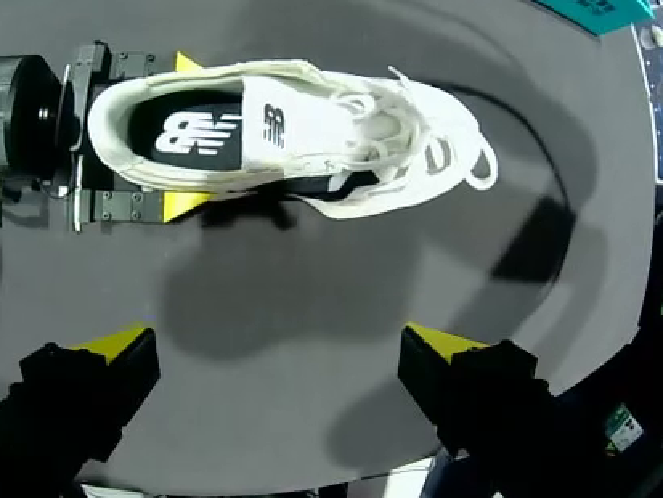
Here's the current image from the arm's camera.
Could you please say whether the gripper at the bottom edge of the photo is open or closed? It is open.
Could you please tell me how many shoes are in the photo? There is one shoe in the photo.
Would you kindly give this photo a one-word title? Sneaker
delta depth the point at (x=175, y=272) vs the black insole seen at (x=201, y=134)? Roughly is fine. 0.05 metres
